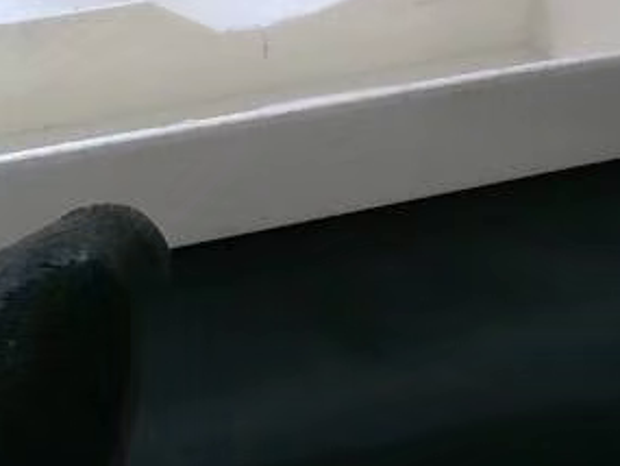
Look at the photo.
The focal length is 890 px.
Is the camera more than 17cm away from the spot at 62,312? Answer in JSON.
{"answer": false}

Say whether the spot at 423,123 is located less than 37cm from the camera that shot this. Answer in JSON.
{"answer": true}

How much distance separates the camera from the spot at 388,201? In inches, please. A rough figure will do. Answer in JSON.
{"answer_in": 8}

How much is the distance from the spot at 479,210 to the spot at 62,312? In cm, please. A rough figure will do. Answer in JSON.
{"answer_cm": 15}

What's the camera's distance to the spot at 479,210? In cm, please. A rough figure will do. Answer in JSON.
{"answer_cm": 21}

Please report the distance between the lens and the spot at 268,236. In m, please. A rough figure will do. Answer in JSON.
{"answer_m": 0.21}

